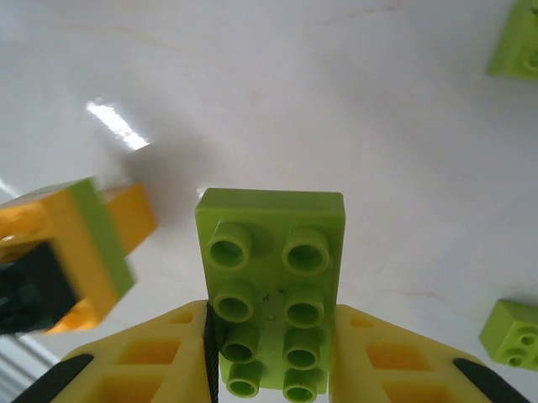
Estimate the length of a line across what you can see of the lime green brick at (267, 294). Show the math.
Actual span ≈ 3.1 cm
Edges: (208, 293), (335, 297)
Span in pixels = √((335 - 208)² + (297 - 293)²) = 127 px
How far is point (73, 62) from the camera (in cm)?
18.6
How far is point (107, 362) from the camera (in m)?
0.062
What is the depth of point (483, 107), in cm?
16.3
